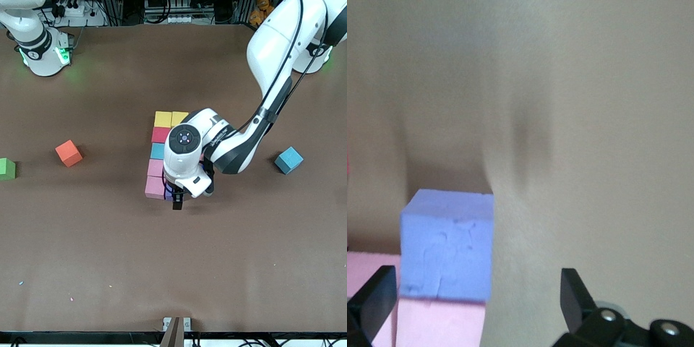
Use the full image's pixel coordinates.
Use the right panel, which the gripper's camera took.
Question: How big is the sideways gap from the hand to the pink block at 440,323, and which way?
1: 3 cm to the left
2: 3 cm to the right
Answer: 1: 3 cm to the left

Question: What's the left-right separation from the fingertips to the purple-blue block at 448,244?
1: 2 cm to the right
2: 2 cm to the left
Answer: 2: 2 cm to the left

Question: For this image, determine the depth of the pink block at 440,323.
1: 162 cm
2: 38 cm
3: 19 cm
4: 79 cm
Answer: 3: 19 cm

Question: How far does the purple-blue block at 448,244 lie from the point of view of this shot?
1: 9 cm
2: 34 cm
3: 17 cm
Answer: 3: 17 cm

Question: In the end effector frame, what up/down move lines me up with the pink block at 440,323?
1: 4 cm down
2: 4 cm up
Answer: 1: 4 cm down

